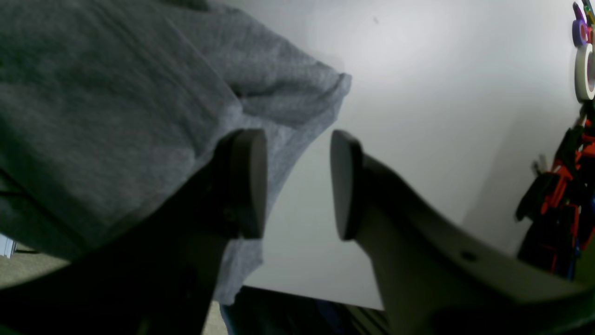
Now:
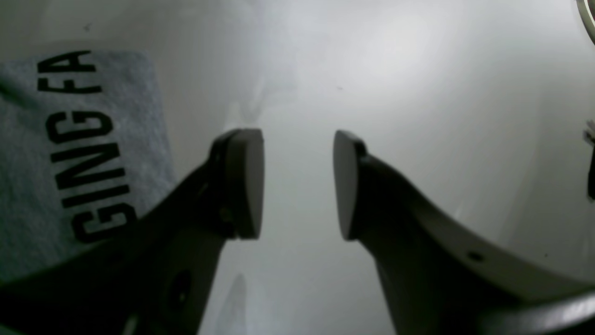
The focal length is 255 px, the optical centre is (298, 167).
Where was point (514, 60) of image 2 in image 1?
[512, 75]
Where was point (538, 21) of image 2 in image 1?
[540, 50]
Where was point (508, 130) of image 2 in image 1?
[483, 135]
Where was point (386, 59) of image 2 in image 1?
[425, 14]
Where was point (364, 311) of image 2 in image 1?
[318, 254]
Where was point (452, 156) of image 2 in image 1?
[438, 138]
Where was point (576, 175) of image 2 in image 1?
[508, 193]
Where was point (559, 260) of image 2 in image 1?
hidden
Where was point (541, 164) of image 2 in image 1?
[491, 175]
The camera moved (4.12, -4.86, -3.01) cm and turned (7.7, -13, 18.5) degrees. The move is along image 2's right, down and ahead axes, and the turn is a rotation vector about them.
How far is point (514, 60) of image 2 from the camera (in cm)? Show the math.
Same point in image 1: (512, 75)
Lens distortion: small
With the camera's turn undone = (512, 75) rotated by (-7.7, 13, -18.5) degrees = (568, 12)
Disparity in x = 568 - 514 = 54 px
Pixels from centre = 568 - 298 = 270 px
Depth = (focal length · move right - pixels from centre · move ahead) / disparity = (255 · 4.12 - 270 · (-3.01)) / 54 = (1050.6 - (-812.7)) / 54 = 1863.3 / 54 = 34.5 cm
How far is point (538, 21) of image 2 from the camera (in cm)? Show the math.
Same point in image 1: (540, 50)
Lens distortion: small
With the camera's turn undone = (540, 50) rotated by (-7.7, 13, -18.5) degrees = (591, -27)
Disparity in x = 591 - 538 = 53 px
Pixels from centre = 591 - 298 = 293 px
Depth = (focal length · move right - pixels from centre · move ahead) / disparity = (255 · 4.12 - 293 · (-3.01)) / 53 = (1050.6 - (-881.93)) / 53 = 1932.53 / 53 = 36.5 cm
